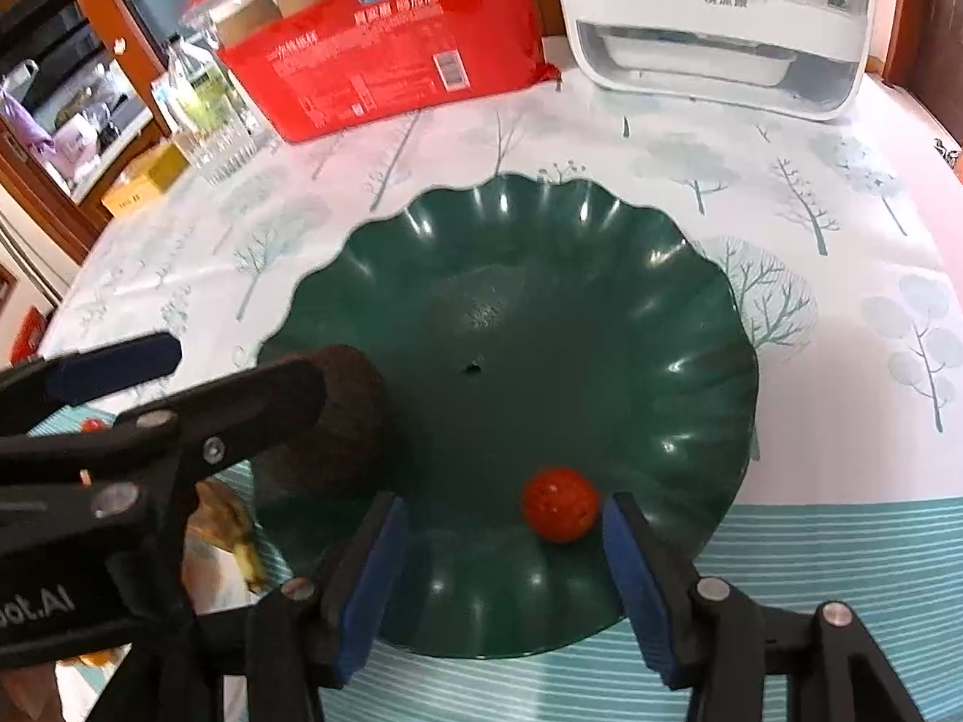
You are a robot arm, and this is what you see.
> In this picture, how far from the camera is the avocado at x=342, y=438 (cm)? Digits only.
15.9
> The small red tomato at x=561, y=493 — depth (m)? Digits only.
0.155
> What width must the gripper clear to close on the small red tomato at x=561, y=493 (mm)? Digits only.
29
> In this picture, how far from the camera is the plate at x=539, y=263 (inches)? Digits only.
9.0
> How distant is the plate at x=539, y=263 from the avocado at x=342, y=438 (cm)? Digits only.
13.4
